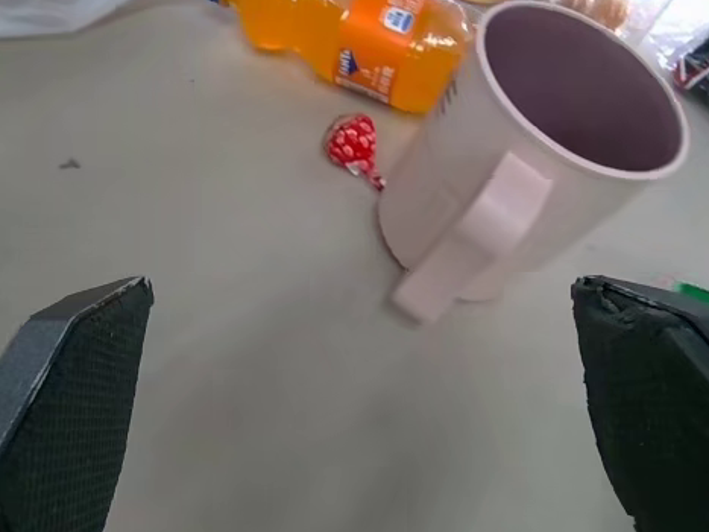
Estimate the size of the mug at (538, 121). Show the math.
Physical size: about 11.8 cm
Opposite edges: (381, 236), (635, 51)
Size in pixels = sqrt((635 - 381)^2 + (236 - 51)^2) = 314 px
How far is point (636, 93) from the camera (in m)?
0.22
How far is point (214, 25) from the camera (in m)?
0.33
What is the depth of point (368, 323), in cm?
23.5
